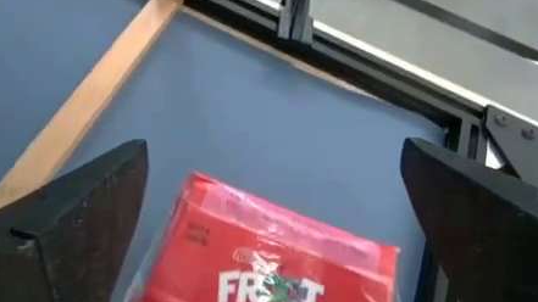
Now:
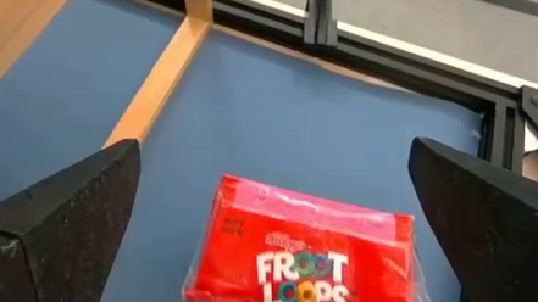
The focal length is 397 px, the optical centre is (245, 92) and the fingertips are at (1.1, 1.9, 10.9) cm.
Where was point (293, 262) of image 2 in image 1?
[261, 284]
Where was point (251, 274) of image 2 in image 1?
[211, 293]
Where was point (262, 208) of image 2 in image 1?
[233, 217]
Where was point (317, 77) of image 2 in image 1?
[289, 75]
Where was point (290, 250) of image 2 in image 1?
[260, 270]
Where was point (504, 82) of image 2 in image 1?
[470, 99]
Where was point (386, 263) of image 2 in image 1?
[365, 299]
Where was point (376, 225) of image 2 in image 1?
[359, 254]
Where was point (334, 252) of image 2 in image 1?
[310, 279]
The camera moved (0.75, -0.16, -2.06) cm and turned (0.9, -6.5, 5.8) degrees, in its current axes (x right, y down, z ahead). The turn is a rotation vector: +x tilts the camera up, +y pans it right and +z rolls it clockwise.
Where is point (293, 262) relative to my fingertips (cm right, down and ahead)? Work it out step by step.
Match in image 1: (261, 284)
Lens distortion: small
Corrected for the turn = (261, 284) rotated by (-0.9, 6.5, -5.8) degrees = (327, 290)
Shift in x = 327 - 293 = 34 px
Pixels from centre = 327 - 245 = 82 px
Depth = (focal length · move right - pixels from centre · move ahead) / shift = (397 · 0.75 - 82 · (-2.06)) / 34 = (297.75 - (-168.92)) / 34 = 466.67 / 34 = 13.7 cm
Right of the camera = (x - centre x) · depth / focal length = (293 - 245) · 13.7 / 397 = 1.7 cm
Down from the camera = (y - centre y) · depth / focal length = (262 - 92) · 13.7 / 397 = 5.9 cm
From the fingertips = (right, down, depth) - fingertips = (1.7, 5.9, 13.7) - (1.1, 1.9, 10.9) = (0.6, 4.0, 2.8) cm
Between the fingers? no
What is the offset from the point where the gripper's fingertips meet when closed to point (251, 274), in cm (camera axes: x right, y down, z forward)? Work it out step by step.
Match in image 1: (211, 293)
Lens distortion: small
Corrected for the turn = (211, 293) rotated by (-0.9, 6.5, -5.8) degrees = (277, 301)
Shift in y = 301 - 274 = 27 px
Pixels from centre = 301 - 92 = 209 px
Depth = (focal length · move down - pixels from centre · move ahead) / shift = (397 · (-0.16) - 209 · (-2.06)) / 27 = (-63.52 - (-430.54)) / 27 = 367.02 / 27 = 13.6 cm
Right of the camera = (x - centre x) · depth / focal length = (251 - 245) · 13.6 / 397 = 0.2 cm
Down from the camera = (y - centre y) · depth / focal length = (274 - 92) · 13.6 / 397 = 6.2 cm
From the fingertips = (right, down, depth) - fingertips = (0.2, 6.2, 13.6) - (1.1, 1.9, 10.9) = (-0.9, 4.3, 2.7) cm
Between the fingers? no
